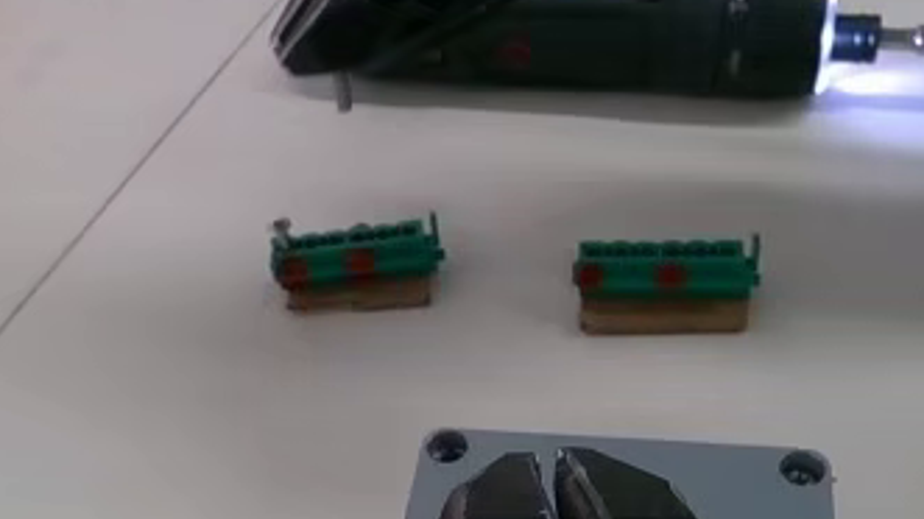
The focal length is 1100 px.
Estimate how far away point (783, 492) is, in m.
0.175
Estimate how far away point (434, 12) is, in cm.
25.1
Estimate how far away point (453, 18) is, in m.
0.254
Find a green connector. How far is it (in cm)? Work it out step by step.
Position in the image: (637, 272)
Endpoints: (573, 267), (757, 267)
Span in pixels = 757 − 573 = 184 px
Physical span ≈ 4.7 cm
Depth = focal length × physical span ÷ span in pixels = 1100 × 4.7 ÷ 184 = 28.1 cm
